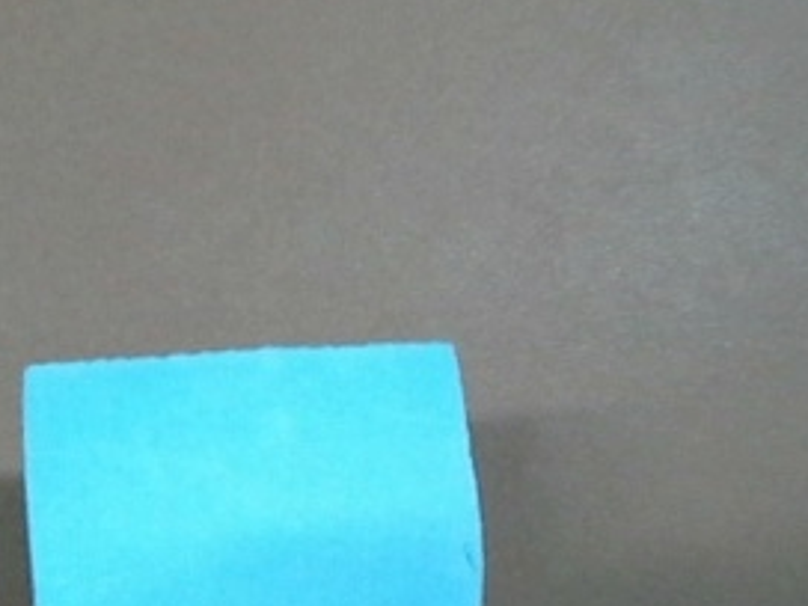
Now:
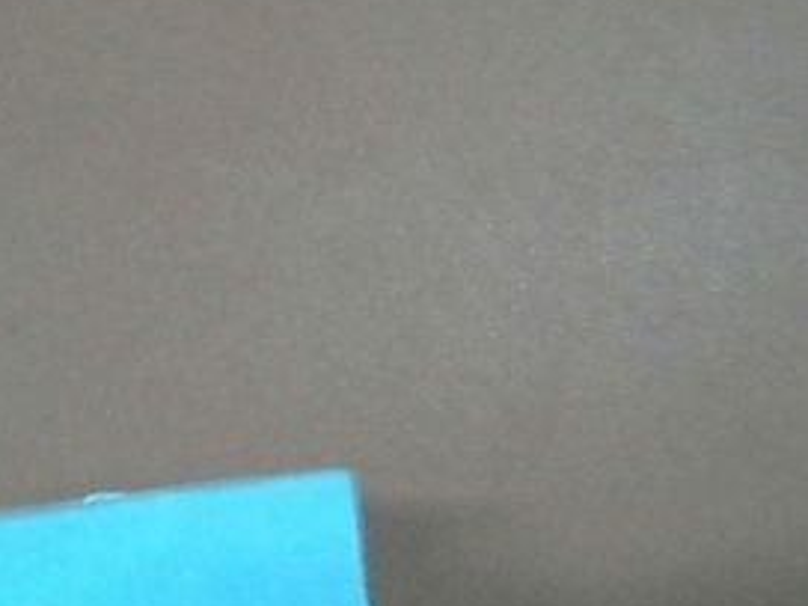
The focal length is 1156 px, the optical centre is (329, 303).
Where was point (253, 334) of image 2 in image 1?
hidden
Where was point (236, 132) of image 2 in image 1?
[185, 173]
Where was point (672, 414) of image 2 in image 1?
[646, 440]
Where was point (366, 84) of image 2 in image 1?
[317, 117]
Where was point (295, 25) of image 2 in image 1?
[242, 60]
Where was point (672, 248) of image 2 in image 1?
[640, 268]
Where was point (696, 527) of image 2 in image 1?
[675, 555]
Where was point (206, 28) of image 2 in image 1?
[151, 68]
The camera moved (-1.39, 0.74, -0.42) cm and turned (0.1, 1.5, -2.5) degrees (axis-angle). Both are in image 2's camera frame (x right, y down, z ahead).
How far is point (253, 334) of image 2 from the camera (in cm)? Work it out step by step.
Match in image 1: hidden, so can't triangulate
Depth by eye ≈ 21.6 cm
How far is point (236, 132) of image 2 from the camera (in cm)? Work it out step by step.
Match in image 1: (185, 173)
Lens distortion: small
With the camera's turn undone = (185, 173) rotated by (-0.1, -1.5, 2.5) degrees = (160, 168)
Shift in x = 160 - 236 = -76 px
Pixels from centre = 160 - 329 = -169 px
Depth = (focal length · move right - pixels from centre · move ahead) / shift = (1156 · (-1.39) - (-169) · (-0.42)) / (-76) = (-1606.84 - 70.98) / (-76) = -1677.82 / (-76) = 22.1 cm
